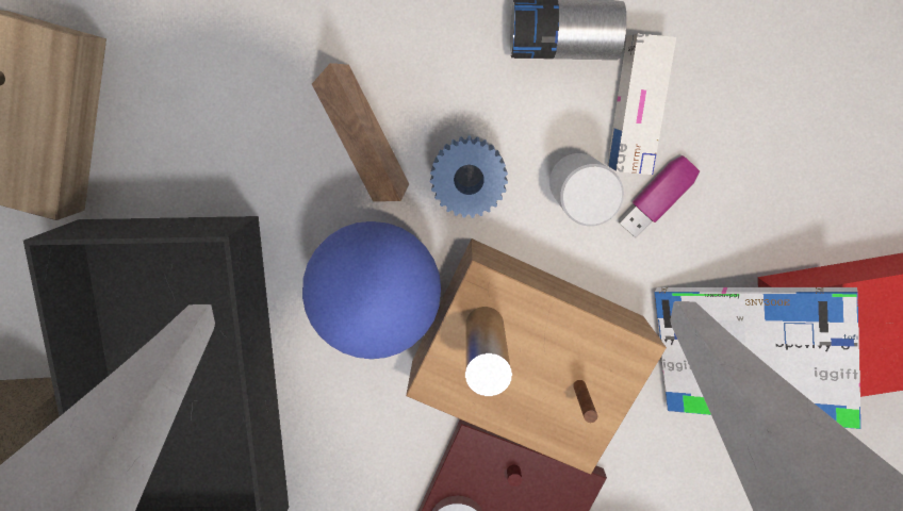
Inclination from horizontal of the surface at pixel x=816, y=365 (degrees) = 28 degrees
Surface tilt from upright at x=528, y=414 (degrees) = 90 degrees
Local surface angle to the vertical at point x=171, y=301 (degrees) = 90 degrees
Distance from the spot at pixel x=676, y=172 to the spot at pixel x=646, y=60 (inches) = 2.3 inches
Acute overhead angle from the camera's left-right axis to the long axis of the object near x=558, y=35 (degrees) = 1 degree
